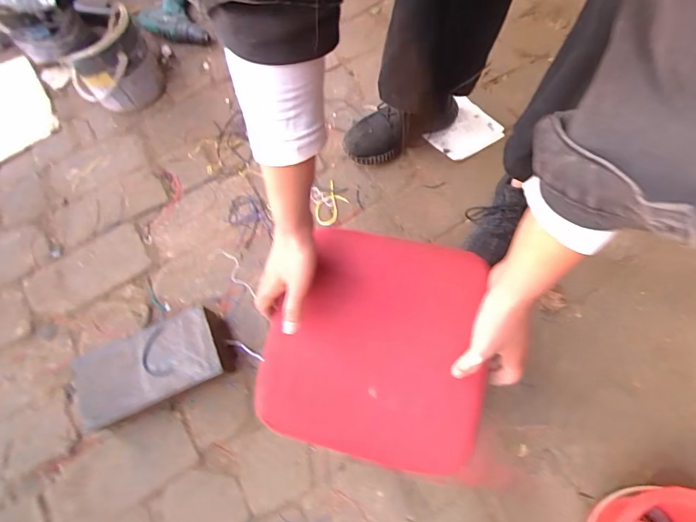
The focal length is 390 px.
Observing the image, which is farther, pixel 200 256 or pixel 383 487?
pixel 200 256

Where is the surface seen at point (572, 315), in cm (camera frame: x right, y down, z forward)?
(38.8, 9.4, 67.5)

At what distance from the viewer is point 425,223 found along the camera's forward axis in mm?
746

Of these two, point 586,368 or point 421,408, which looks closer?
point 421,408

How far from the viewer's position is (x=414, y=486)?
58.5cm

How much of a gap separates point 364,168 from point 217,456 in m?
0.577

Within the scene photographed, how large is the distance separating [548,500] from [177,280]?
690 mm

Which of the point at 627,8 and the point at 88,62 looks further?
the point at 88,62

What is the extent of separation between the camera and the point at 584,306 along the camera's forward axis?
681 mm

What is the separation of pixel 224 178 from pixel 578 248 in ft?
2.235

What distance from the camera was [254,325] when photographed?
0.690 m

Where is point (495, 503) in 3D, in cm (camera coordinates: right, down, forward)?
(21.6, 35.4, 57.2)

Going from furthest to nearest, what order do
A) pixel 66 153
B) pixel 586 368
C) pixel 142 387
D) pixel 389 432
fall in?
pixel 66 153, pixel 586 368, pixel 142 387, pixel 389 432

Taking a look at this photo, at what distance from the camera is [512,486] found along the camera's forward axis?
1.900 ft

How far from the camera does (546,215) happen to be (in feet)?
0.978

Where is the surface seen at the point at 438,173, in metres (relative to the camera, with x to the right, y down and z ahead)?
(0.182, -0.176, 0.787)

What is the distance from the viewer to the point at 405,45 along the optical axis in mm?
551

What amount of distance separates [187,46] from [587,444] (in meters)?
1.160

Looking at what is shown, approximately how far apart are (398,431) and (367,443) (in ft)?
0.118

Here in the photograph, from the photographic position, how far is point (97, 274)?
2.297 feet

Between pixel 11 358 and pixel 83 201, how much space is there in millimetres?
309

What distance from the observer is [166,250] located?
0.733m

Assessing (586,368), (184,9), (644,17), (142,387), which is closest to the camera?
(644,17)
